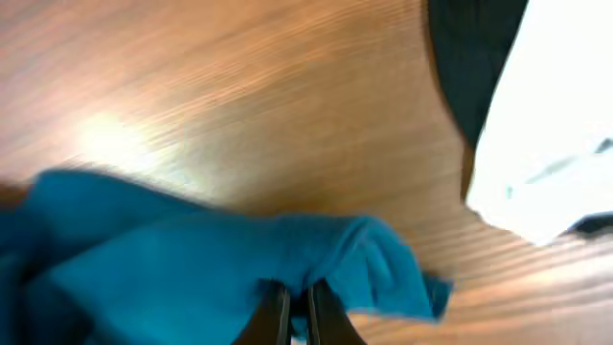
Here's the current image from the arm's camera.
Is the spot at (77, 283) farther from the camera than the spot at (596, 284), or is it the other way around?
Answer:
The spot at (77, 283).
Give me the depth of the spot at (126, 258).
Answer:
Around 28.0cm.
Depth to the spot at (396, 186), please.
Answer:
Around 26.3cm.
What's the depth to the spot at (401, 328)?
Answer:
Around 27.4cm.
